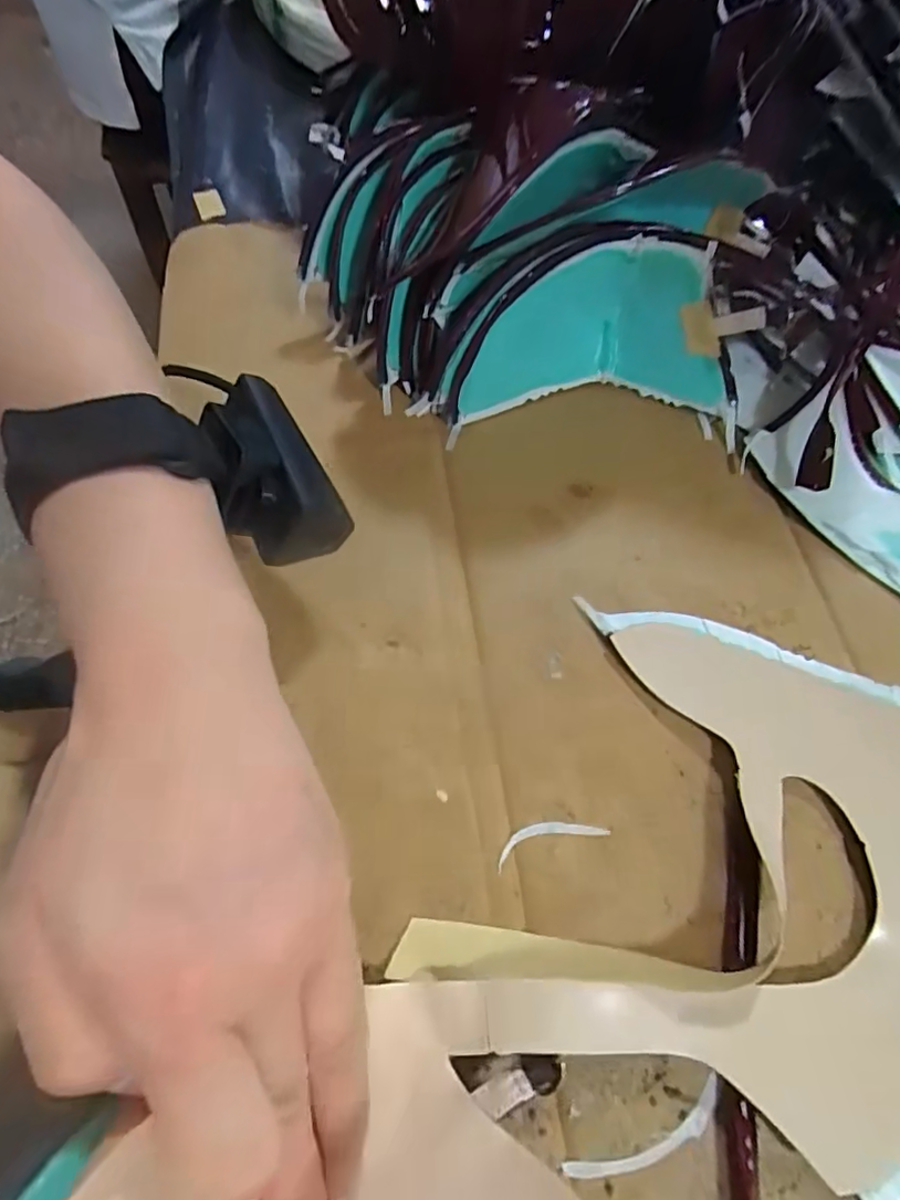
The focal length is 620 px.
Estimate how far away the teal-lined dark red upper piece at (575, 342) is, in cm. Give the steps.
Endpoints: (461, 386), (725, 386)
True size ~ 12.7 cm
Size in the image = 725 - 461 = 264 px
Distance = focal length * true size / size in the image = 620 * 12.7 / 264 = 29.8 cm
